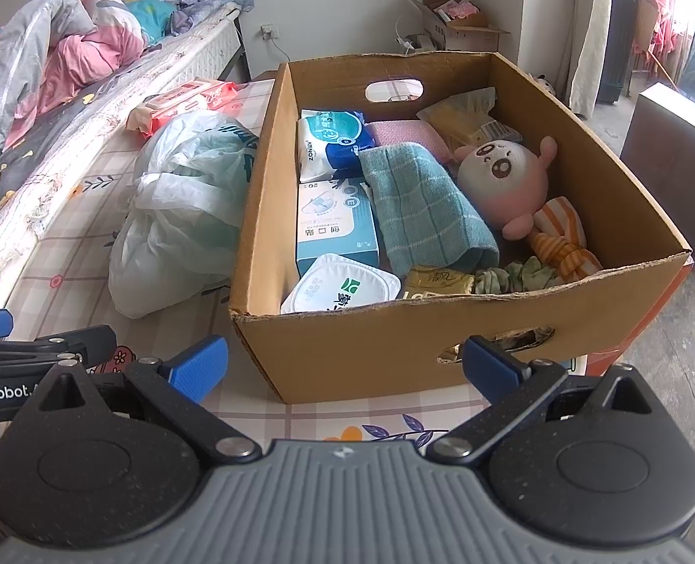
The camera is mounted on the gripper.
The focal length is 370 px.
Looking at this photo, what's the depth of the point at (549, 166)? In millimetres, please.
317
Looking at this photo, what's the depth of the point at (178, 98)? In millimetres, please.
541
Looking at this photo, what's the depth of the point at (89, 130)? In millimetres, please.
528
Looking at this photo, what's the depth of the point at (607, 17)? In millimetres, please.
988
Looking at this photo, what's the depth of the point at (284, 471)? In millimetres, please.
52
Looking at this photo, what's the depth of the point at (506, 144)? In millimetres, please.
312
